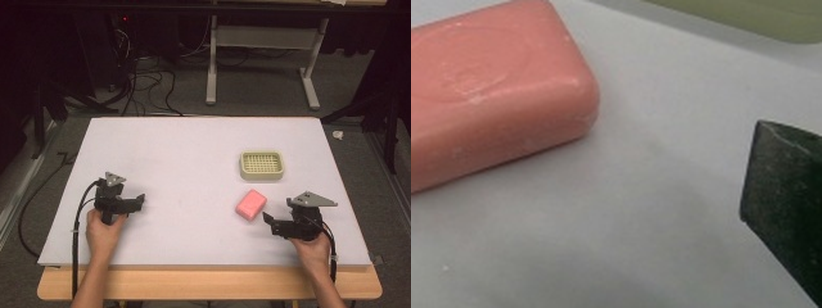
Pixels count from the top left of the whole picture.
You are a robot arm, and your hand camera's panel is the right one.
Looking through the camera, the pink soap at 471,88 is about 13.1 cm away.
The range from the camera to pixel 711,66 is 18.2 cm.
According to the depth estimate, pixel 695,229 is 14.4 cm from the camera.
